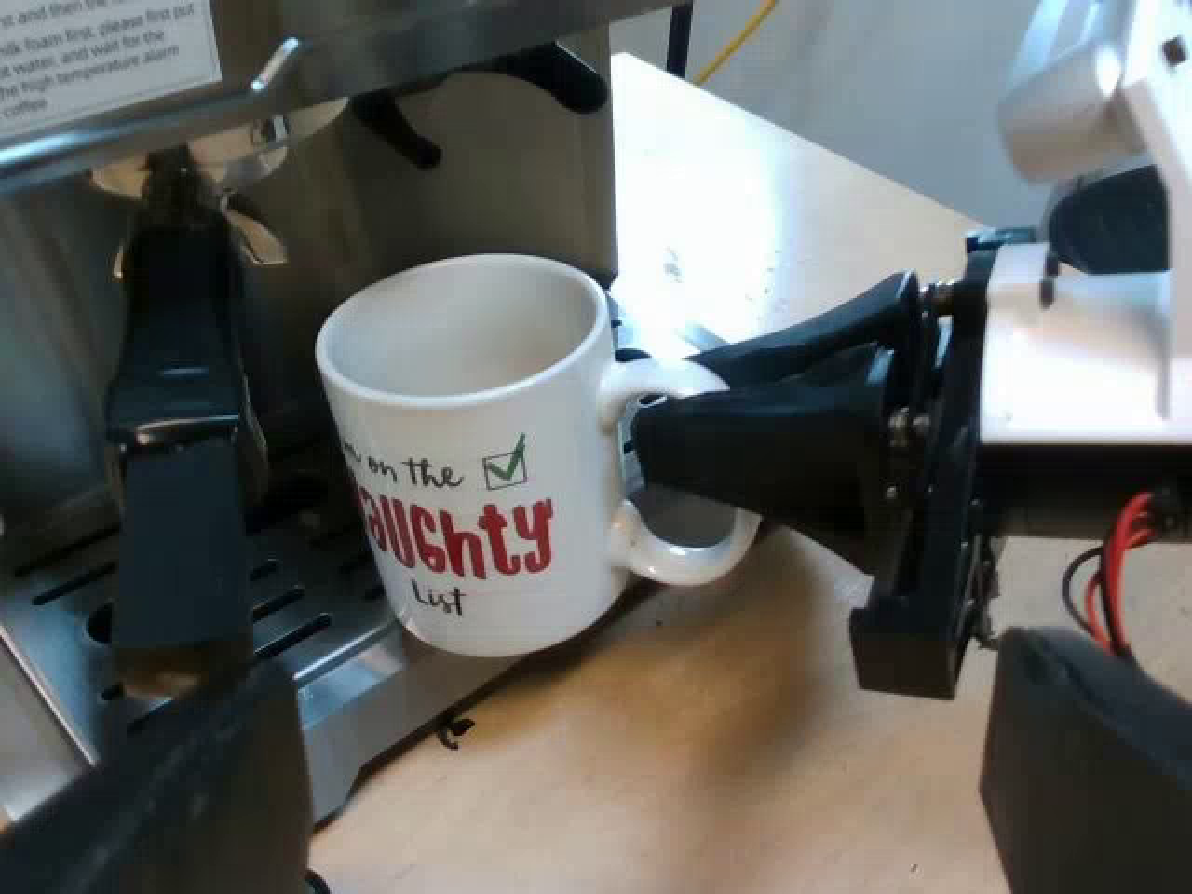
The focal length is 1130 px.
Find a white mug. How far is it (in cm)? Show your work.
Position in the image: (466, 447)
Endpoints: (359, 493), (723, 385)
Span in pixels = sqrt((723 - 359)^2 + (493 - 385)^2) = 380 px
Physical span ≈ 10.2 cm
Distance = focal length * physical span / span in pixels = 1130 * 10.2 / 380 = 30.3 cm
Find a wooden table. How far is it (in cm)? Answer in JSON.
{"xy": [783, 745], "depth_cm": 40.0}
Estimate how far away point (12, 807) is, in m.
0.306
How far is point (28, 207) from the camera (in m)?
0.310
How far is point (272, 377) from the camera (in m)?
0.407
